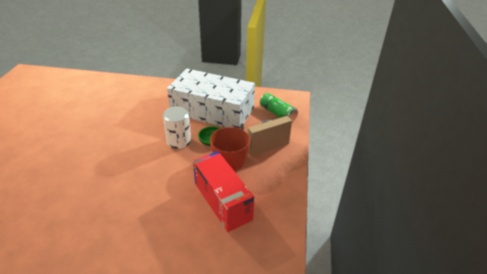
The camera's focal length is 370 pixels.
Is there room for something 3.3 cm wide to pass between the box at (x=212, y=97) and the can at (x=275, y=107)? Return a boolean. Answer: false
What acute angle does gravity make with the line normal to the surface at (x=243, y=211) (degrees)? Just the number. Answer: 90
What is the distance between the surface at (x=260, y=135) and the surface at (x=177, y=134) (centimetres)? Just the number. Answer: 23.9
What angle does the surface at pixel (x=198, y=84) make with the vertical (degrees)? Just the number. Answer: 90
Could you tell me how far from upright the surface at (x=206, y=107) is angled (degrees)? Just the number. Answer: 0
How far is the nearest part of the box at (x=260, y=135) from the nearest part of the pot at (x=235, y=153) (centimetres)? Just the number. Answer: 0.9
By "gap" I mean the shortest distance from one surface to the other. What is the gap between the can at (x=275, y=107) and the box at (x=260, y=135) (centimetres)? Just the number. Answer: 7.2
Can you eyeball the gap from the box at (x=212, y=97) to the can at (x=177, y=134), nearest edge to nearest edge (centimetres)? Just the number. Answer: 8.4
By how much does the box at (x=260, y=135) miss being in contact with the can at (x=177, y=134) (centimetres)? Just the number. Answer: 17.5
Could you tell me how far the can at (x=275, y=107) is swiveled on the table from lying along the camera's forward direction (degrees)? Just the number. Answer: 44
